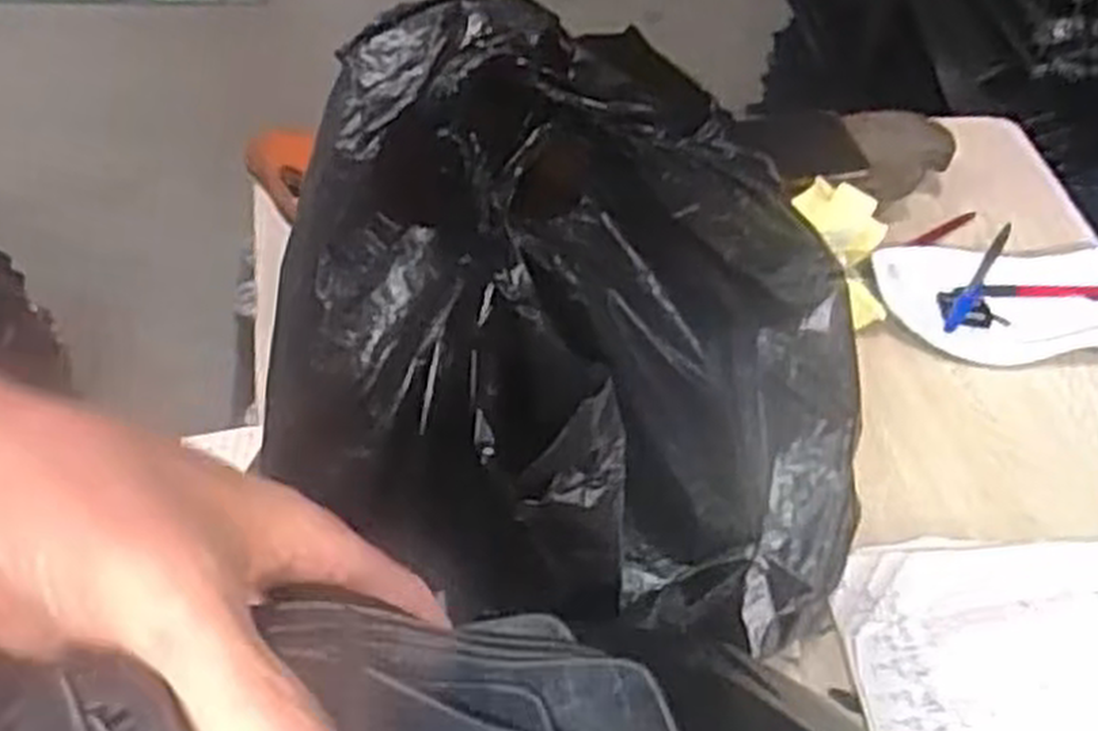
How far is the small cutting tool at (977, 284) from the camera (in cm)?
79.8
